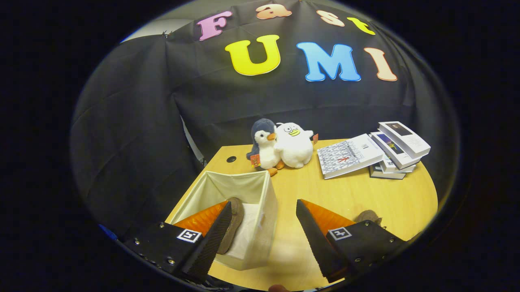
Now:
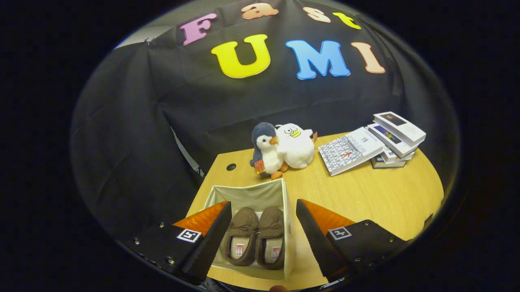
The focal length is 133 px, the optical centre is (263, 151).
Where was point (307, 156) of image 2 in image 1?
[304, 157]
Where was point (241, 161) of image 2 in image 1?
[242, 155]
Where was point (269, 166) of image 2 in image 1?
[265, 162]
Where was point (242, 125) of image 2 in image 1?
[248, 121]
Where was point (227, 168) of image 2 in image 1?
[227, 160]
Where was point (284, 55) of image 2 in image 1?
[295, 56]
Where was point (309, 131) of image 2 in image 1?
[310, 132]
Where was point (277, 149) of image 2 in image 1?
[274, 146]
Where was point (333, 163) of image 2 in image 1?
[329, 166]
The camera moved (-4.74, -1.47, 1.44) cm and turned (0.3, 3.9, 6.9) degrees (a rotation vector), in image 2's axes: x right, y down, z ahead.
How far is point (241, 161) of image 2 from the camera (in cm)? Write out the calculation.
Same point in image 1: (242, 155)
Lens distortion: small
Without the rotation = (242, 155) rotated by (-0.3, -3.9, -6.9) degrees = (233, 159)
Shift in x = 233 - 241 = -8 px, too small to triangulate
Depth ≈ 67.1 cm
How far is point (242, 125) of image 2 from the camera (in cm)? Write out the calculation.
Same point in image 1: (248, 121)
Lens distortion: small
Without the rotation = (248, 121) rotated by (-0.3, -3.9, -6.9) degrees = (235, 124)
Shift in x = 235 - 242 = -7 px, too small to triangulate
Depth ≈ 81.5 cm
